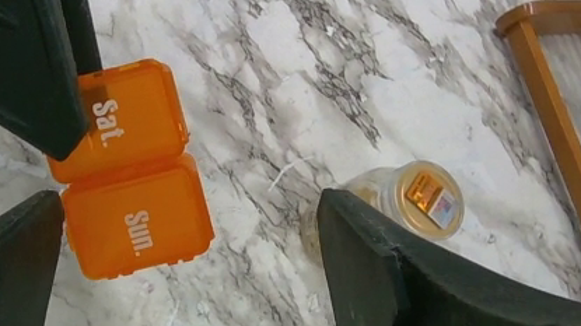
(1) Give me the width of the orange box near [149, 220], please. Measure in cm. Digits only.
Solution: 2.5
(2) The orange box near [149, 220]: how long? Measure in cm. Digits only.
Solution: 3.8
